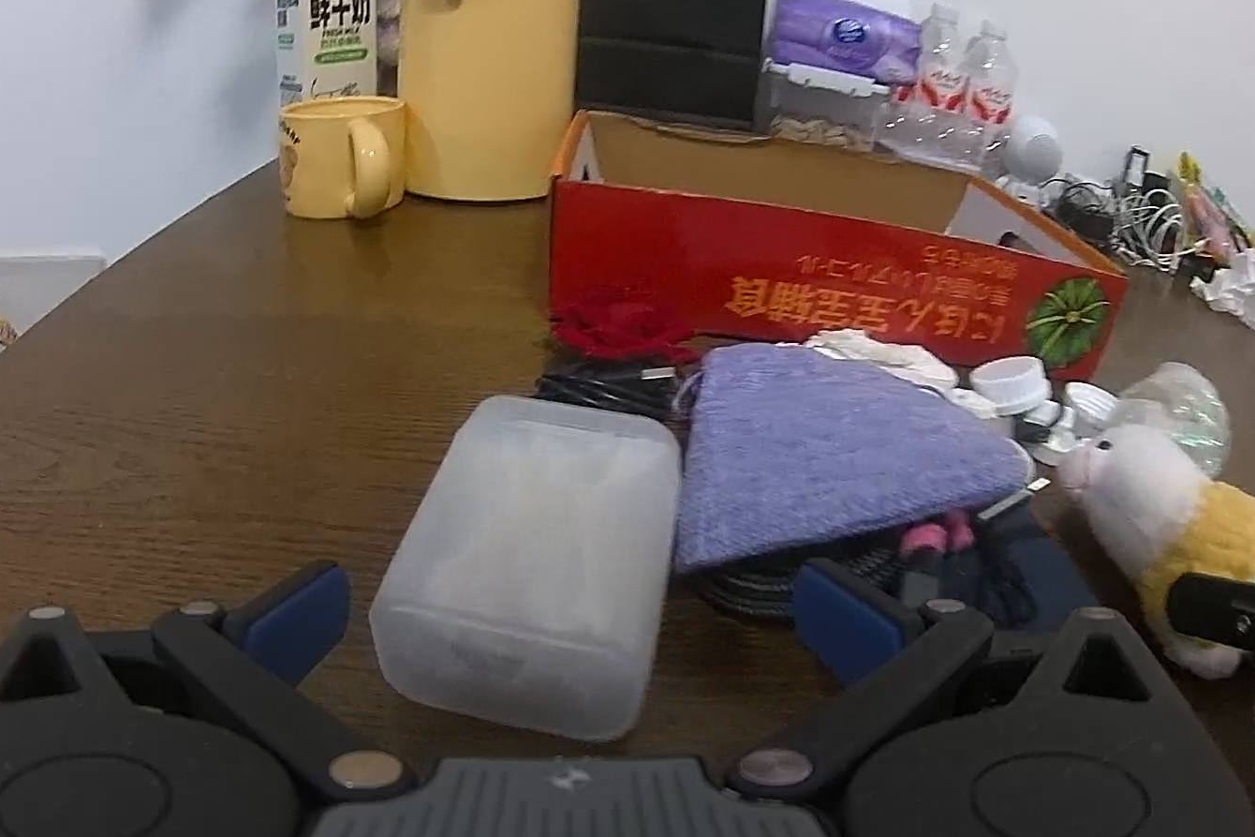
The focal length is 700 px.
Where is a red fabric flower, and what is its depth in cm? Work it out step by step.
Location: (616, 324)
Edges: (557, 320), (686, 327)
Apparent size = √((686 − 557)² + (327 − 320)²) = 129 px
True size ≈ 5.5 cm
Distance = focal length × true size ÷ apparent size = 700 × 5.5 ÷ 129 = 29.8 cm
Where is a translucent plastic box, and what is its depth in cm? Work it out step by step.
Location: (532, 561)
Edges: (403, 536), (666, 590)
Apparent size = √((666 − 403)² + (590 − 536)²) = 268 px
True size ≈ 6.4 cm
Distance = focal length × true size ÷ apparent size = 700 × 6.4 ÷ 268 = 16.7 cm
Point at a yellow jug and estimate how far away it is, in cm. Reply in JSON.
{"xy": [488, 39], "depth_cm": 45.4}
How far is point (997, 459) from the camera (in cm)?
16.9
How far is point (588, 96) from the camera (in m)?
0.613
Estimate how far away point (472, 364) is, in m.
0.310
